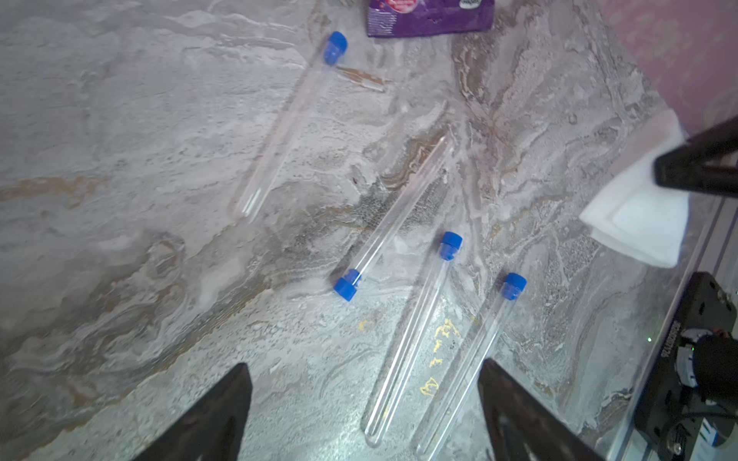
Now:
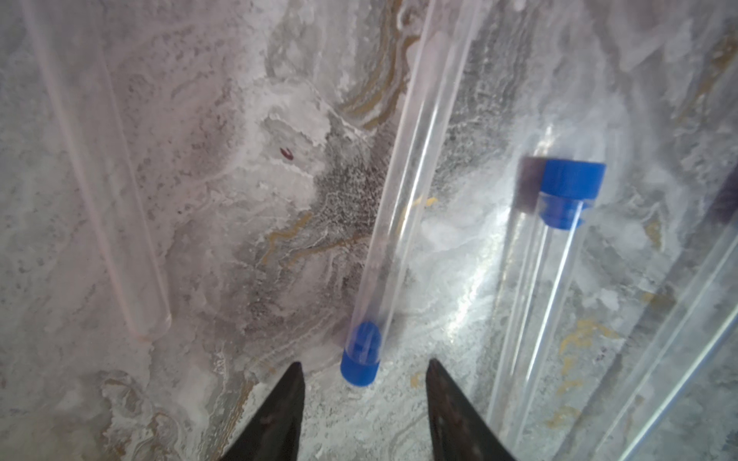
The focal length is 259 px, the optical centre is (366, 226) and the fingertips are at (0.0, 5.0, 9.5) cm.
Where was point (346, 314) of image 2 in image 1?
[343, 265]
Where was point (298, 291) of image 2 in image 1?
[326, 241]
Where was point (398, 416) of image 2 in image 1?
[341, 350]
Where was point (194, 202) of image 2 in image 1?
[304, 175]
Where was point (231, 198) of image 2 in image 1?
[322, 183]
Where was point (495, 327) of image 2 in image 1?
[410, 306]
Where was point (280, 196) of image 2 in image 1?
[343, 194]
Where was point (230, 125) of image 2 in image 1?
[339, 158]
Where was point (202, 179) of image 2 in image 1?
[314, 169]
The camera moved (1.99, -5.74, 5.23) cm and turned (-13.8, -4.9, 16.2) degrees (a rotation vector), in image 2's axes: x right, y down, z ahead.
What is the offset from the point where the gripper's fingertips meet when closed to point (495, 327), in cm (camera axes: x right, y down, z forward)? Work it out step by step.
In image 1: (410, 306)
Lens distortion: small
Without the rotation = (410, 306) rotated by (13.8, 4.9, -16.2) degrees = (443, 225)
Shift in y = 225 − 327 = -102 px
Pixels from centre = 225 − 226 = -1 px
Depth = (focal length × move down − pixels from centre × move ahead) ÷ shift = (259 × (-5.74) − (-1) × 5.23) ÷ (-102) = (-1486.66 − (-5.23)) ÷ (-102) = -1481.43 ÷ (-102) = 14.5 cm
Right of the camera ≈ 7.2 cm
Down from the camera ≈ 5.3 cm
Offset = (right, down, depth) − fingertips = (7.2, 5.3, 14.5) − (0.0, 5.0, 9.5) = (7.2, 0.3, 5.0) cm
Is that point where the fingertips would close? no
